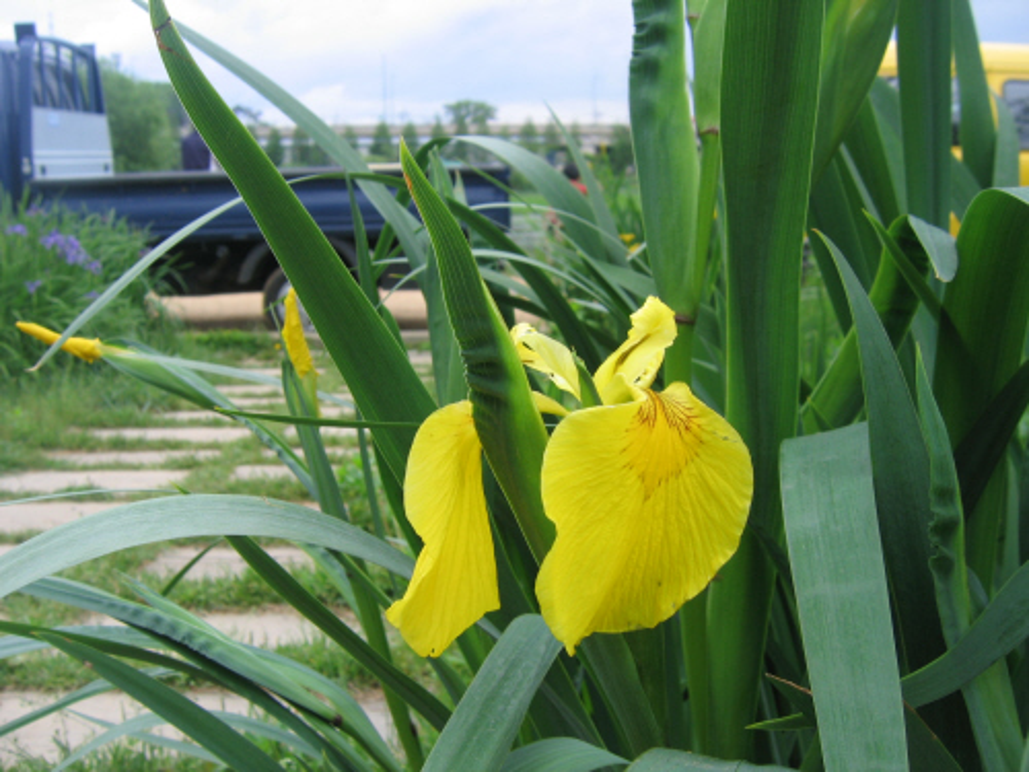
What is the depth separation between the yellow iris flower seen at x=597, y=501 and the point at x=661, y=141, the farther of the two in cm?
8.8cm
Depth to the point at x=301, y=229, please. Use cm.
39.7cm
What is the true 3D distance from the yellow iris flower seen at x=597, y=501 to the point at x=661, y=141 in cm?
15.1cm
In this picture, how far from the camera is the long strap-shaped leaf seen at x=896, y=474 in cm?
41.4cm
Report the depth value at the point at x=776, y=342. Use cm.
41.8cm
